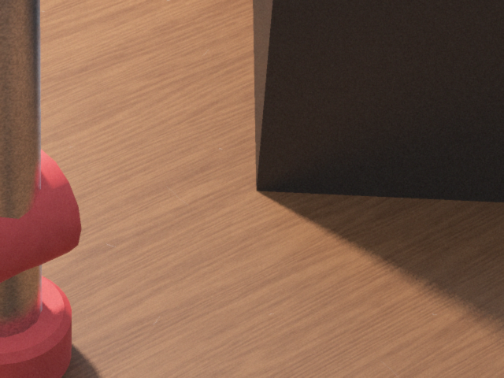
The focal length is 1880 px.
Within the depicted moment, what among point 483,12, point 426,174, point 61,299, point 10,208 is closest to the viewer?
point 10,208

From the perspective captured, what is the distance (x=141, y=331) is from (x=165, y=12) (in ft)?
1.049

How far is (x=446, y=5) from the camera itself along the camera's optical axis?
1044 mm

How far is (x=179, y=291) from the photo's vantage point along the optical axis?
1.047 m

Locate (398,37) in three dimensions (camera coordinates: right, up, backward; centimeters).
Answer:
(8.3, 8.5, -105.6)

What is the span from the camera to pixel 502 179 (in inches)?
44.08

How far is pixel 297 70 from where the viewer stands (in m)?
1.070

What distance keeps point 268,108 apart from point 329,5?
0.078 m

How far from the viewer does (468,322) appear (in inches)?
41.06

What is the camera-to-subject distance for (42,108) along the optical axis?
3.855 ft

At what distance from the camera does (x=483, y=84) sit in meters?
1.077

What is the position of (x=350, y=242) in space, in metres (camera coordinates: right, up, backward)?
(0.057, -0.031, -1.091)

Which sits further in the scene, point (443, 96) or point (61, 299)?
point (443, 96)

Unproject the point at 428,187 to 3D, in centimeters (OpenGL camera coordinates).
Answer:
(10.6, 0.1, -112.3)

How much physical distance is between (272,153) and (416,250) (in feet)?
0.335

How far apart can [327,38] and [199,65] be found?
0.603ft

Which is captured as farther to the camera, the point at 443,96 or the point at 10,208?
the point at 443,96

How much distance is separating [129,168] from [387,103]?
6.44 inches

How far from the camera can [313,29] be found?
1.053 m

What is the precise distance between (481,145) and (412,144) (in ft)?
0.134

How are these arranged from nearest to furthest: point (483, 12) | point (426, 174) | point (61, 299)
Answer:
point (61, 299) < point (483, 12) < point (426, 174)

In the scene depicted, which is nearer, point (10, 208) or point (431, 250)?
point (10, 208)

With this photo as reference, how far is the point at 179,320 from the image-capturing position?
3.374 ft
